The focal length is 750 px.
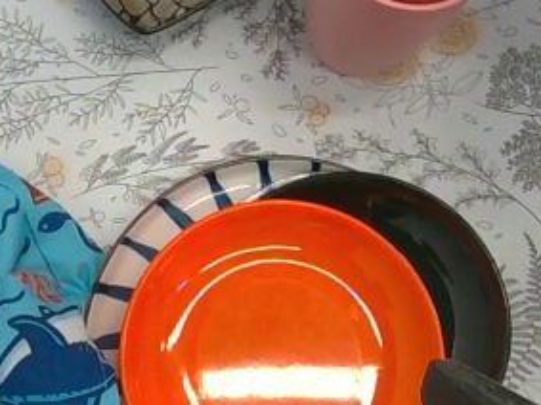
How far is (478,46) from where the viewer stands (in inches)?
17.22

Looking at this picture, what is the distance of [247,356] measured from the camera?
35.6 cm

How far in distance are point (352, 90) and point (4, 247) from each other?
0.668 feet

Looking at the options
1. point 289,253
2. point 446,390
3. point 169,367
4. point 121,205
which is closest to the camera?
point 446,390

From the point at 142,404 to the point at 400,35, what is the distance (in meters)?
0.201

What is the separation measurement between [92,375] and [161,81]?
0.554 feet

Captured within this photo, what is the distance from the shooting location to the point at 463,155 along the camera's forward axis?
1.386 feet

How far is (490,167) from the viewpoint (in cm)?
42.3

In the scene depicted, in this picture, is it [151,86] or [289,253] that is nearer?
[289,253]

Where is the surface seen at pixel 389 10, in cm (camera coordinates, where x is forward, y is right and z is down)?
(32.3, 4.8, -7.8)

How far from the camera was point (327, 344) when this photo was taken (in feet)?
1.191

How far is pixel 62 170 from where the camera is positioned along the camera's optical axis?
1.294 ft

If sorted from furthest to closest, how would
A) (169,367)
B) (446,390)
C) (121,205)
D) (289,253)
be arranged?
(121,205) > (289,253) > (169,367) > (446,390)

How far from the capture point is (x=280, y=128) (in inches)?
16.28

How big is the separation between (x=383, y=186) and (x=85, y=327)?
0.514 ft

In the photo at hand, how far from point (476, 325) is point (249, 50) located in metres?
0.189

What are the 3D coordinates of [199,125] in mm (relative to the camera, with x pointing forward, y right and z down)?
(409, -39, -41)

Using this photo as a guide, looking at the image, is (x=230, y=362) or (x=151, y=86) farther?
(x=151, y=86)

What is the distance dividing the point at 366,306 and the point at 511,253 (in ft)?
0.321

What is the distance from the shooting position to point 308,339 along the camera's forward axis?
36.3 cm

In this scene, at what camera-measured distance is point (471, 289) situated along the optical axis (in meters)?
0.357

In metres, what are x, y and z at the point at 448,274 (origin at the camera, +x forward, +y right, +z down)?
(0.361, 0.084, 0.034)
